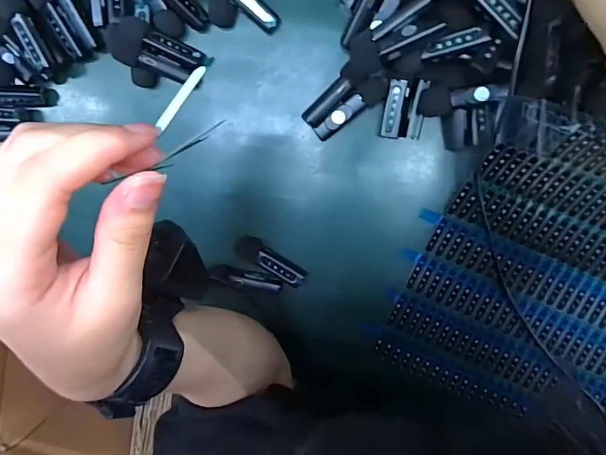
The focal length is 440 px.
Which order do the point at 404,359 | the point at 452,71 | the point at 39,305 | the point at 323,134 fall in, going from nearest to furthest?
the point at 39,305 < the point at 452,71 < the point at 323,134 < the point at 404,359

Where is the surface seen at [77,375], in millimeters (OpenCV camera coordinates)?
(-88, 57, 168)

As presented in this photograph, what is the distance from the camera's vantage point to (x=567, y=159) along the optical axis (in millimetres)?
325

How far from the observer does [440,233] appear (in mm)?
373

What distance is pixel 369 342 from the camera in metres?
0.394

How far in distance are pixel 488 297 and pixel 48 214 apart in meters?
0.350

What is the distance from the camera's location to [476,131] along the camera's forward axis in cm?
33.7

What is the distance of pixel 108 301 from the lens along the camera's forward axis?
14.4cm

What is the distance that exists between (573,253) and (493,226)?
0.220 ft

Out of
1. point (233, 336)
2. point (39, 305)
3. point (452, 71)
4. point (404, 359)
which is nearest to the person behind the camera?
point (39, 305)

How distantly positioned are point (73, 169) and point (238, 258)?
0.866ft

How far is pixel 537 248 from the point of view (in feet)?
1.212

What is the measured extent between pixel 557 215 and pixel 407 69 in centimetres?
16.5

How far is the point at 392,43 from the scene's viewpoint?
0.300m

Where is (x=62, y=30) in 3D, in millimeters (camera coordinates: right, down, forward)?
(-196, -161, 346)

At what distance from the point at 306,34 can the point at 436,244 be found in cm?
20.2

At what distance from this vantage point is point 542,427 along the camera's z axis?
0.390m

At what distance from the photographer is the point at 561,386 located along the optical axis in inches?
15.19

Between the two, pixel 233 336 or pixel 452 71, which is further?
pixel 452 71

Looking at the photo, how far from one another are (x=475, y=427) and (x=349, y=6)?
0.365 metres

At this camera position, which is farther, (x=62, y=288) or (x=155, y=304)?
(x=155, y=304)

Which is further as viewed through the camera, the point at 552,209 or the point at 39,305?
the point at 552,209

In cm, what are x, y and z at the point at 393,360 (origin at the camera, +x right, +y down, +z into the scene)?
(7.8, 11.7, 39.7)
